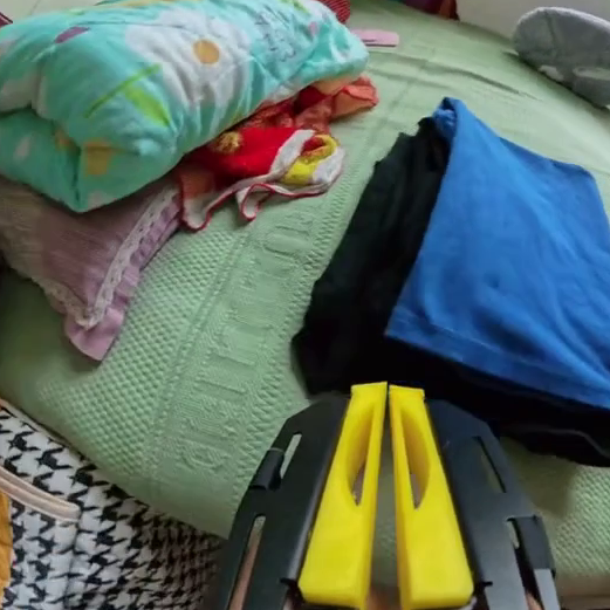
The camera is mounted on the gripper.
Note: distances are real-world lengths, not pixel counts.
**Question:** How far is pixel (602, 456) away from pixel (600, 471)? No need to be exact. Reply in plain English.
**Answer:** Around 10 cm, point to point.

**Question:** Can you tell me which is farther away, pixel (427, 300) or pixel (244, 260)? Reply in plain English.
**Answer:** Pixel (244, 260) is the more distant one.

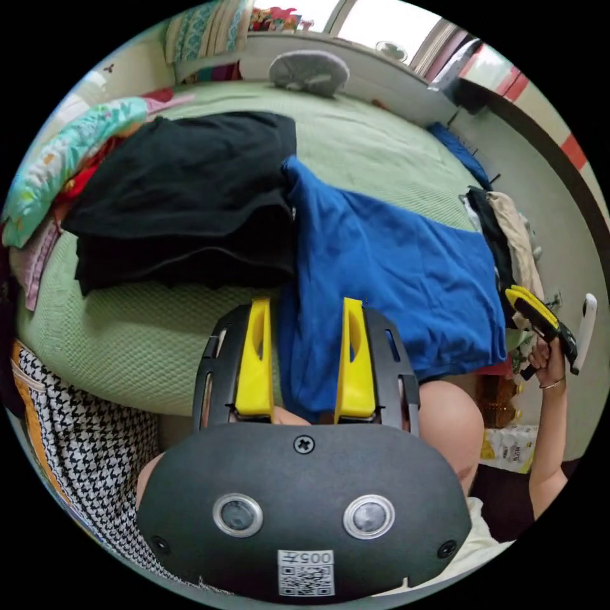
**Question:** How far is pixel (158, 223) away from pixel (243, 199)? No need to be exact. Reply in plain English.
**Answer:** Around 11 cm, point to point.

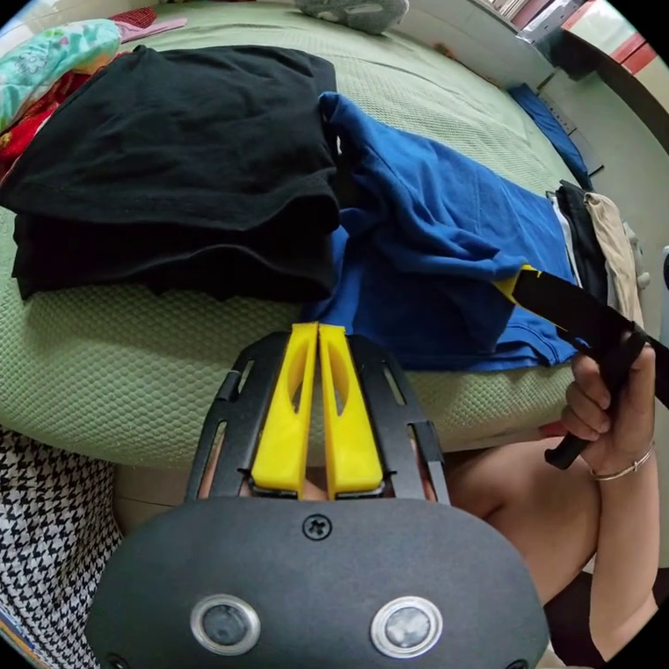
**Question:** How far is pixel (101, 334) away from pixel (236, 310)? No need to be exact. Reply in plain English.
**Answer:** Around 15 cm, point to point.

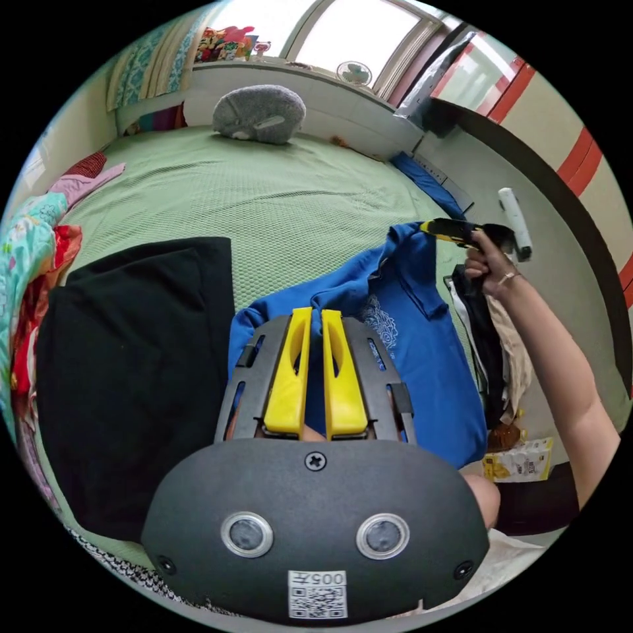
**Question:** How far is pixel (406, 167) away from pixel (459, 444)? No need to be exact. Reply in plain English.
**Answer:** Around 206 cm, point to point.

